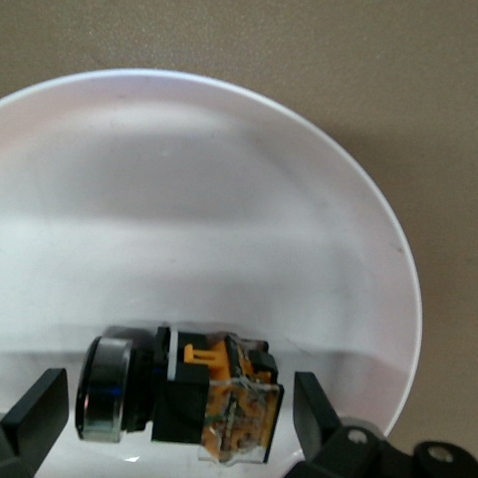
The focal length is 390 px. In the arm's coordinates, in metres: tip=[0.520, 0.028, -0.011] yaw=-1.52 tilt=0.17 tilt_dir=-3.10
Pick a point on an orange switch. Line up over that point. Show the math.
Orange switch: at (188, 393)
Where the gripper would land: (184, 380)
Offset right in the image ≈ 0.004 m
Offset up in the image ≈ 0.021 m, after correcting for the viewing angle (in raw pixels, the point is below the landing spot)
Image right, in the arm's axes = (cos(yaw), sin(yaw)) = (cos(-1.52), sin(-1.52)) = (0.051, -0.999)
Image up, in the arm's axes = (-sin(yaw), cos(yaw)) = (0.999, 0.051)
Move = offset right × image right + offset up × image up = 0.004 × (0.051, -0.999) + 0.021 × (0.999, 0.051) = (0.021, -0.003) m
Target = tip + move = (0.520, 0.028) + (0.021, -0.003) = (0.541, 0.025) m
Length of the move = √(0.021² + (-0.003)²) = 0.021 m
Lined up already (within 0.02 m)? 0.021 ≥ 0.02, so no
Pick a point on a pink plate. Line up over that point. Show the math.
Pink plate: at (148, 199)
Where the gripper would land: (184, 380)
Offset right in the image ≈ -0.008 m
Offset up in the image ≈ 0.080 m
Image right, in the arm's axes = (cos(yaw), sin(yaw)) = (cos(-1.52), sin(-1.52)) = (0.051, -0.999)
Image up, in the arm's axes = (-sin(yaw), cos(yaw)) = (0.999, 0.051)
Move = offset right × image right + offset up × image up = -0.008 × (0.051, -0.999) + 0.080 × (0.999, 0.051) = (0.080, 0.012) m
Target = tip + move = (0.520, 0.028) + (0.080, 0.012) = (0.600, 0.040) m
Length of the move = √(0.080² + 0.012²) = 0.081 m
Lined up already (within 0.02 m)? 0.081 ≥ 0.02, so no
